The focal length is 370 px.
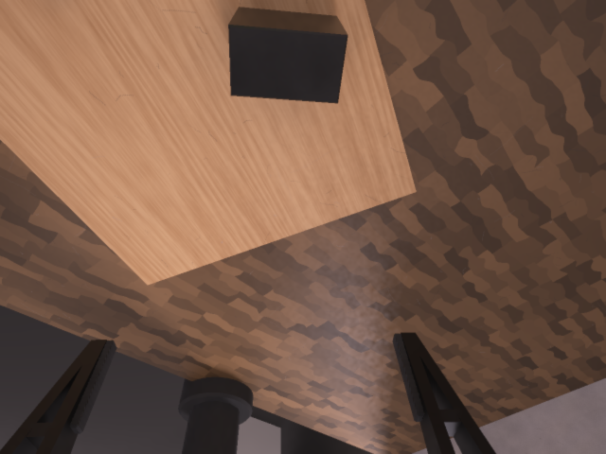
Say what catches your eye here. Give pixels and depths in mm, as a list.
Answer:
- block (286, 55): 178 mm

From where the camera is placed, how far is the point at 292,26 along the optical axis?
179 mm

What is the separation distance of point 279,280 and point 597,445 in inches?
17.78

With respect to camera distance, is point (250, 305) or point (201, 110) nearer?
point (201, 110)

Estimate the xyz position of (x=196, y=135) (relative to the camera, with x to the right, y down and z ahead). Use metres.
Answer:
(-0.073, -0.062, 0.255)

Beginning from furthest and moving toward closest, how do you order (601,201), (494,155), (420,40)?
(601,201) → (494,155) → (420,40)

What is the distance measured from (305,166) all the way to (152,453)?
8.075 ft

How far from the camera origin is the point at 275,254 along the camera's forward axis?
330 millimetres

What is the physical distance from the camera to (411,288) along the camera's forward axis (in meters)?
0.36

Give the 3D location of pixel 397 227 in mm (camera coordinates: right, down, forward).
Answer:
(79, 0, 315)

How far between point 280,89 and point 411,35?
0.10 m

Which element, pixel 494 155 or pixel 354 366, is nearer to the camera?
pixel 494 155

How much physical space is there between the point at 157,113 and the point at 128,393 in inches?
72.87

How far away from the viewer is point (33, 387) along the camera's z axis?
1664mm

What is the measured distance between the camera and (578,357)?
452 mm

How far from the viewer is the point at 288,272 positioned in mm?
344

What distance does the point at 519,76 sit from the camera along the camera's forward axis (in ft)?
0.79

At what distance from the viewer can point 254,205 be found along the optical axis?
0.962ft
